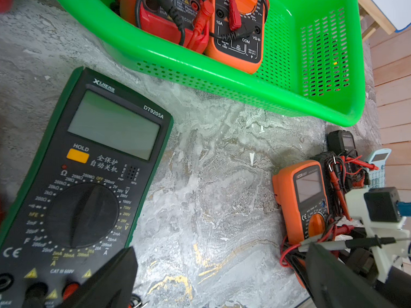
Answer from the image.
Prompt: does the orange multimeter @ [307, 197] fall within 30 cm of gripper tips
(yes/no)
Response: Yes.

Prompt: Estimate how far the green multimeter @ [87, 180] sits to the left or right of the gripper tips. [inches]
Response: Looks like 3.9 in left.

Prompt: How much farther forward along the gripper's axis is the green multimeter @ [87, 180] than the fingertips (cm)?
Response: The green multimeter @ [87, 180]: 5.0 cm.

